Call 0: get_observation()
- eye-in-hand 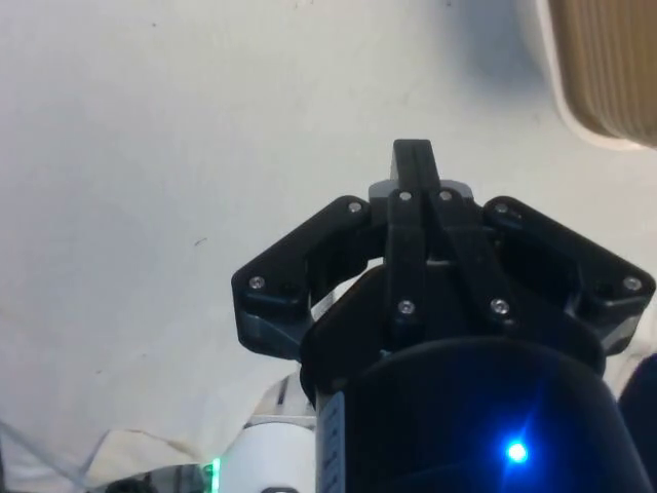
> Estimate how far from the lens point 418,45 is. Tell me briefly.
The depth is 552 millimeters.
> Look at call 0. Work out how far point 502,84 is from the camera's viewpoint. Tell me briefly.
About 579 millimeters.
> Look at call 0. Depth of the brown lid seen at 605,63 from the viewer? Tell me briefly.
Its depth is about 407 millimeters.
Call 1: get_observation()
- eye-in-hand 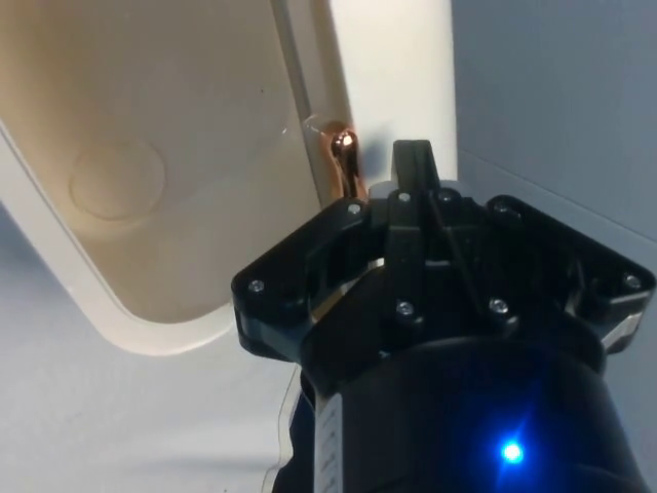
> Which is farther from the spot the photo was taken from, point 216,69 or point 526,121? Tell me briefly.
Farther: point 526,121
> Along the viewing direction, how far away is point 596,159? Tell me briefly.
Estimated at 1021 millimeters.
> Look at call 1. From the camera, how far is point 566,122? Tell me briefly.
It's about 970 millimeters away.
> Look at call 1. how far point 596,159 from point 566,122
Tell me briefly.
It's about 98 millimeters.
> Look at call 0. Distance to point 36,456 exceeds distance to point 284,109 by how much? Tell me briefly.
Estimated 241 millimeters.
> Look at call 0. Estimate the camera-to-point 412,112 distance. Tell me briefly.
Close to 588 millimeters.
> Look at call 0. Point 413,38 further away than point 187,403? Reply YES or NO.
NO
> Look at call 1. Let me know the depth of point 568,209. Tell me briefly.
Around 1093 millimeters.
